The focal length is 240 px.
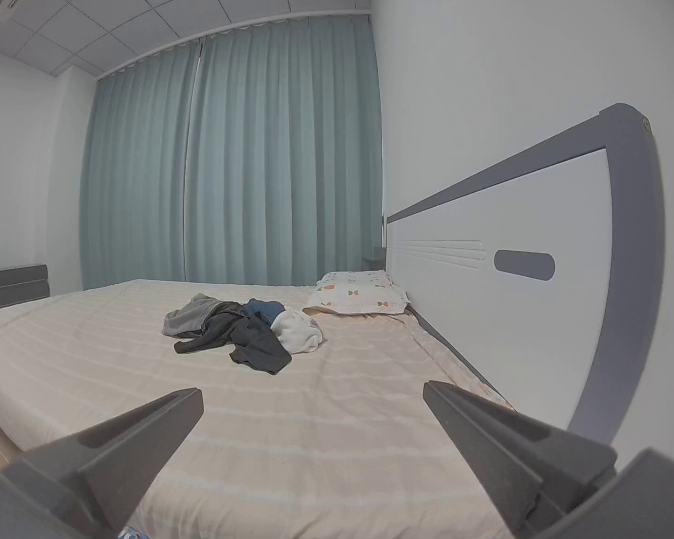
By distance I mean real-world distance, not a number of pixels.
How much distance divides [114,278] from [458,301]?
2.979 meters

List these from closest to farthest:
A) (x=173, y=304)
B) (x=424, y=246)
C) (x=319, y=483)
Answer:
(x=319, y=483), (x=424, y=246), (x=173, y=304)

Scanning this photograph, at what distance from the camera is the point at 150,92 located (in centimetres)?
171.5

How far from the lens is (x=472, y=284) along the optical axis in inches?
21.10

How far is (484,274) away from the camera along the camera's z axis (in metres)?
0.482

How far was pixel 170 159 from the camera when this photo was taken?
1795 mm

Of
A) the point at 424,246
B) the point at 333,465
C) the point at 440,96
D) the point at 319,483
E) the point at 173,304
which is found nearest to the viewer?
the point at 319,483

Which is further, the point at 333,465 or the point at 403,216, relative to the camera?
the point at 403,216

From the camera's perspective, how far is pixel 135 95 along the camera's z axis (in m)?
1.714

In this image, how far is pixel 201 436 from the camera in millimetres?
295

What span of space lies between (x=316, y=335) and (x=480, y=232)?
0.495 meters

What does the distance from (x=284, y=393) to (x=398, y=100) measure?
58.55 inches

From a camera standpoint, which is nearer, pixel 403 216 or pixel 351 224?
pixel 403 216

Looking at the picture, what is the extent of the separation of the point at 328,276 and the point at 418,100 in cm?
99.4

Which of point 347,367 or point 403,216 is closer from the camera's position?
point 347,367

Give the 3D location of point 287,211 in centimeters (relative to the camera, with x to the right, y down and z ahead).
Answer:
(-38.5, -46.3, 185.6)

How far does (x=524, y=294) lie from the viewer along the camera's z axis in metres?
0.352

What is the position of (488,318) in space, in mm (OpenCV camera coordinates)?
(314, 99, 458)

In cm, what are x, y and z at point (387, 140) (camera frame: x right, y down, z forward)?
(37.5, -90.5, 159.0)

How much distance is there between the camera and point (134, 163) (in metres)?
1.801

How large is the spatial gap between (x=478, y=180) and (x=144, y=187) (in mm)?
2613

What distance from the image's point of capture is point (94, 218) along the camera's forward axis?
6.124ft

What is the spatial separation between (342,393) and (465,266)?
41.2 cm
